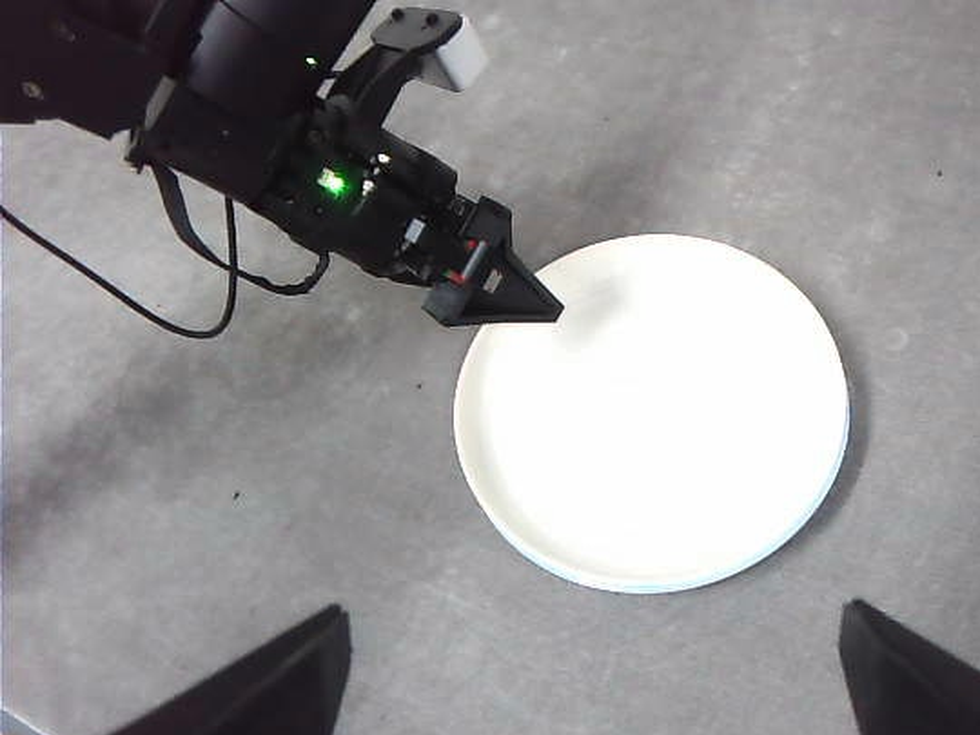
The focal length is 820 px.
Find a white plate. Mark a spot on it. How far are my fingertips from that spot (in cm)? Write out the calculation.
Where the fingertips would meet: at (601, 629), depth ≈ 12.3 cm
White plate: at (650, 436), depth ≈ 44.1 cm
Ahead = object depth - fingertip depth = 44.1 - 12.3 = 31.8 cm
Right of the fingertips ≈ 2.9 cm
Down from the fingertips ≈ -2.8 cm
Total distance = sqrt(ahead^2 + right^2 + down^2) = sqrt(31.8^2 + 2.9^2 + (-2.8)^2) = 32.1 cm
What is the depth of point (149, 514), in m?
0.478
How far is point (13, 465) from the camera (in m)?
0.516
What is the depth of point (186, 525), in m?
0.470
